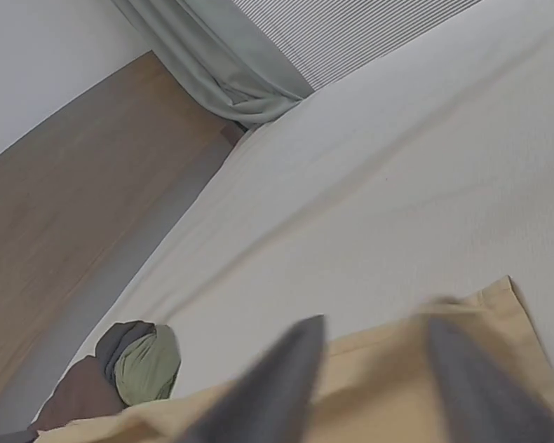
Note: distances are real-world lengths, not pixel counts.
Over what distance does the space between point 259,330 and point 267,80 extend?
3.072 feet

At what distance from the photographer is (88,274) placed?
0.98m

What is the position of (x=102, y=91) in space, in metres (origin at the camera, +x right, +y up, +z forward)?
(-0.570, 0.377, 1.090)

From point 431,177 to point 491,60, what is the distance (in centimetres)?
23.5

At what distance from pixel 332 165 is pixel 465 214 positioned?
309 millimetres

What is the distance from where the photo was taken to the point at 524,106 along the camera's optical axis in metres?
0.30

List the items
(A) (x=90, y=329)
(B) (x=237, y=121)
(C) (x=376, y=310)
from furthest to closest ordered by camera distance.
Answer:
1. (B) (x=237, y=121)
2. (A) (x=90, y=329)
3. (C) (x=376, y=310)

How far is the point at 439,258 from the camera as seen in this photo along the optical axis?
0.28 metres

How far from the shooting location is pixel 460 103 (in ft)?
1.33

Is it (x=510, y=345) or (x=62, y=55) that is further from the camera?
(x=62, y=55)

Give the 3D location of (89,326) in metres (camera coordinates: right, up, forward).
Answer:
(-0.491, -0.284, 0.950)

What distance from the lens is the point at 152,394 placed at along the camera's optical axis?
1.468 feet

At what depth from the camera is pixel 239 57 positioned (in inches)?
43.44

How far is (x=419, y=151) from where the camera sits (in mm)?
406

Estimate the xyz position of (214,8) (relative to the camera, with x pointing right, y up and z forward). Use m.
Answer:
(-0.227, 0.647, 1.033)

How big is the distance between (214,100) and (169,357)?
919 millimetres

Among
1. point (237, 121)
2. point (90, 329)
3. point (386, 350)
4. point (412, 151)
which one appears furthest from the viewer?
point (237, 121)

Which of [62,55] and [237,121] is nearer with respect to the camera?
[62,55]

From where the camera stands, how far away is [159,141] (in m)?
1.17

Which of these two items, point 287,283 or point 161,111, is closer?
point 287,283

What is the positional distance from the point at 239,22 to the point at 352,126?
2.213 ft

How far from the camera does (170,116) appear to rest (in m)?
1.21

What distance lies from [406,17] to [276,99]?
50.9 centimetres
